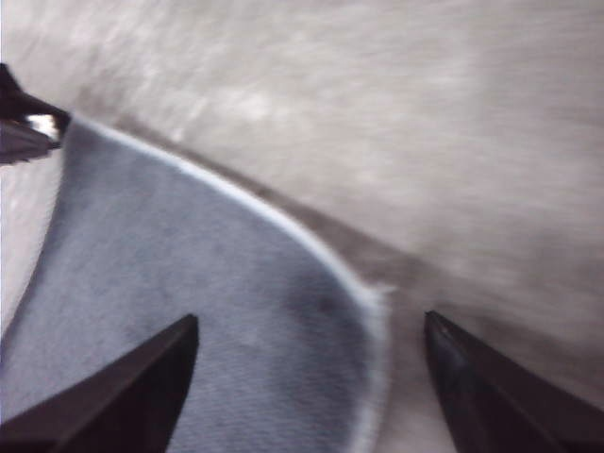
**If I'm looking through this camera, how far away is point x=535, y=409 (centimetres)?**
approximately 7.6 cm

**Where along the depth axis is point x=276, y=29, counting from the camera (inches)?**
approximately 7.8 in

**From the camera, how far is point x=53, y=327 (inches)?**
approximately 9.6 in

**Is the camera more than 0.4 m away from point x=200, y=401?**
no

